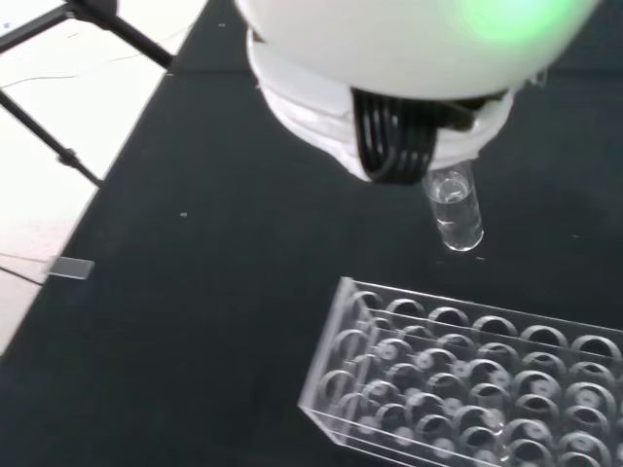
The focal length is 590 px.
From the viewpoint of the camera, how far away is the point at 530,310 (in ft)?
1.265

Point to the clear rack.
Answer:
(458, 388)

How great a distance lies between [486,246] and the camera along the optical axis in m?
0.419

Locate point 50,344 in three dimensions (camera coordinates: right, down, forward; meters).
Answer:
(-0.213, 0.089, 0.483)

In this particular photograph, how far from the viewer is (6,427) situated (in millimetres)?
451

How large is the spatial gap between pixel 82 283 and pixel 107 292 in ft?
0.097

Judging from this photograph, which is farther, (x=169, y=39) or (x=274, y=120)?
(x=169, y=39)

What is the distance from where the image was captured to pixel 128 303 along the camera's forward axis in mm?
484

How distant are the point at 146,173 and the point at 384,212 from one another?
24.0 centimetres

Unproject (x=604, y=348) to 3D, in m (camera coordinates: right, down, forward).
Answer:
(0.174, 0.069, 0.359)

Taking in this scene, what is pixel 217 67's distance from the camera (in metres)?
0.621

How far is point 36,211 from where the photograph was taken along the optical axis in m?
1.613

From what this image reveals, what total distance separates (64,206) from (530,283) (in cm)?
144.6

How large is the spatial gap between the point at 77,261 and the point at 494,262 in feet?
1.152

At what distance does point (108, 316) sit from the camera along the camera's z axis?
1.583 feet

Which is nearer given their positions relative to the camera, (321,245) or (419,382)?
(419,382)

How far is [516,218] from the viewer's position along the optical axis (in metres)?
0.425

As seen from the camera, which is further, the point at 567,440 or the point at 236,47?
the point at 236,47
